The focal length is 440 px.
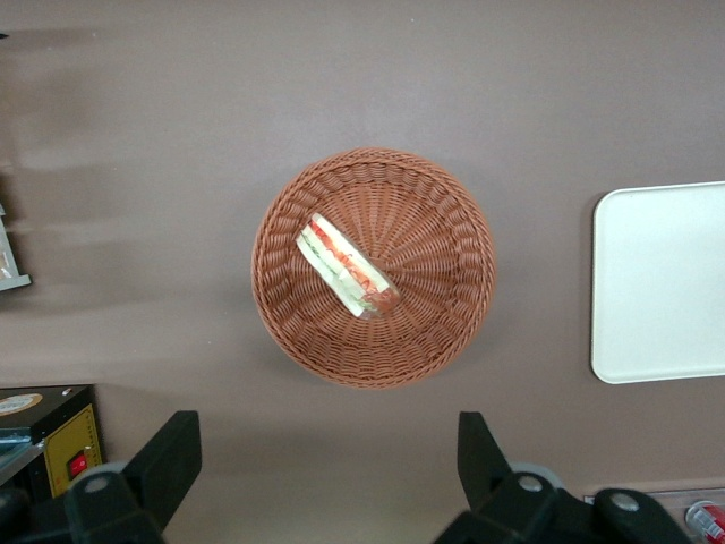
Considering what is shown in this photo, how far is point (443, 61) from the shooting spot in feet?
1.767

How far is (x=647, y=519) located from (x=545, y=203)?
20.87 inches

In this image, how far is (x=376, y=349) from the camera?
0.588 meters

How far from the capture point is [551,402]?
61.7 cm

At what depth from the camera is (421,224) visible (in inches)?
22.01

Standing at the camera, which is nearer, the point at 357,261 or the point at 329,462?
the point at 357,261

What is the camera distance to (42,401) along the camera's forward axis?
1.837 ft

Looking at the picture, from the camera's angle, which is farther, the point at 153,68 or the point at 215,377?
the point at 215,377

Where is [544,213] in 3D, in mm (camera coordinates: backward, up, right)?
(-571, 84, 233)

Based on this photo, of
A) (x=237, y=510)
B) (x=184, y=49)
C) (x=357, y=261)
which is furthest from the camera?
(x=237, y=510)

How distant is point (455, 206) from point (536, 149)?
0.454ft

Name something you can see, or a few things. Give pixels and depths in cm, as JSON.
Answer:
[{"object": "sandwich", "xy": [346, 268], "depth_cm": 48.6}, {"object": "round reddish-brown basket", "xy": [436, 221], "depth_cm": 55.8}, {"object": "cream tray", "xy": [663, 283], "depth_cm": 58.4}]

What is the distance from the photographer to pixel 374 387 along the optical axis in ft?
1.821

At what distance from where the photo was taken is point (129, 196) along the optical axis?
1.857 ft

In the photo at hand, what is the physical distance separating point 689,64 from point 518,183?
0.248 metres

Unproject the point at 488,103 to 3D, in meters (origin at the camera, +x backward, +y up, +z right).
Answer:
(-0.547, 0.218, 0.154)

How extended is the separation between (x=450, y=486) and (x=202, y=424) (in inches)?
14.54

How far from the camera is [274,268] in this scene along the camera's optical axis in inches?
21.67
